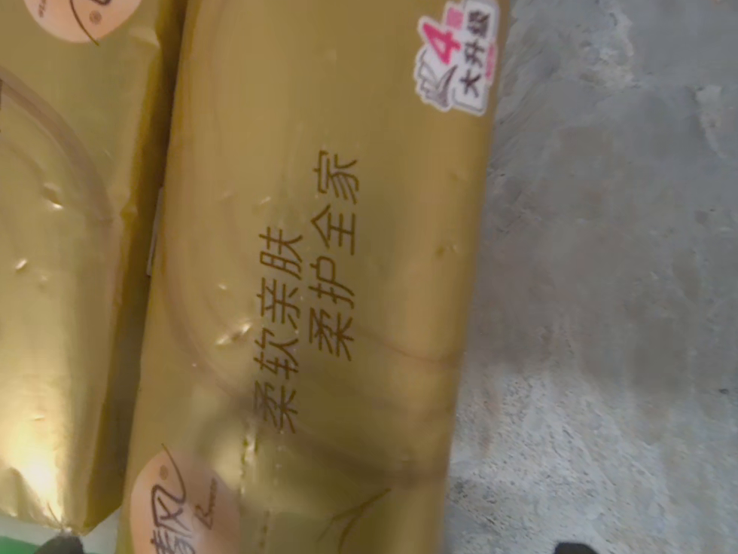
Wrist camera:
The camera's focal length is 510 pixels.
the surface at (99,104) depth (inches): 4.6
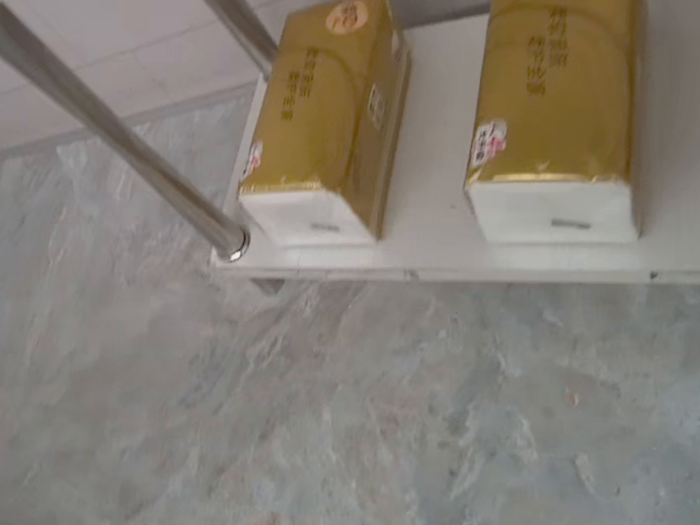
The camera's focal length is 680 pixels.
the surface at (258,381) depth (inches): 22.2
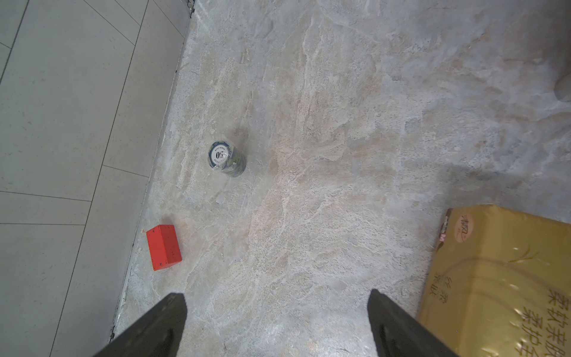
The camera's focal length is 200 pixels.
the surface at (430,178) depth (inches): 9.2
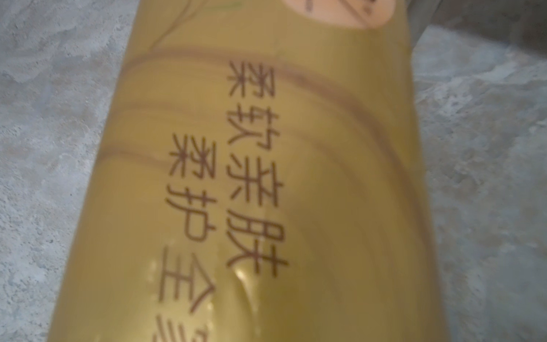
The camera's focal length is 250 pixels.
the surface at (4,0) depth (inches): 8.5
